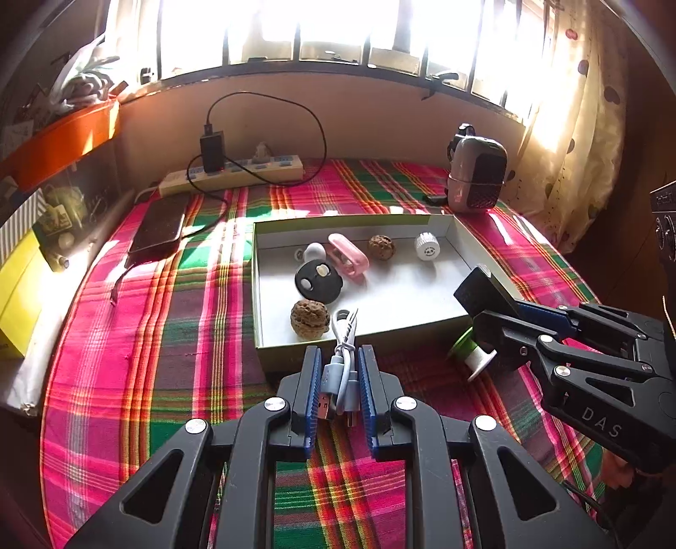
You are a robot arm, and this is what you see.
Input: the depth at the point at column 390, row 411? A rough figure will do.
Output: 0.08 m
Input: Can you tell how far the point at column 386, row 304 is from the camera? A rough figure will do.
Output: 0.23 m
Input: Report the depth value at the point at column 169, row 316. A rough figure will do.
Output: 0.20 m
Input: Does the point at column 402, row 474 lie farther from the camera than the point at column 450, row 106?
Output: no
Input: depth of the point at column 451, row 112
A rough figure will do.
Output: 0.48 m
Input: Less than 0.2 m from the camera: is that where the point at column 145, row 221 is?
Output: no
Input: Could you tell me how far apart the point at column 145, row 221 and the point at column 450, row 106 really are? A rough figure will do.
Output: 0.66 m
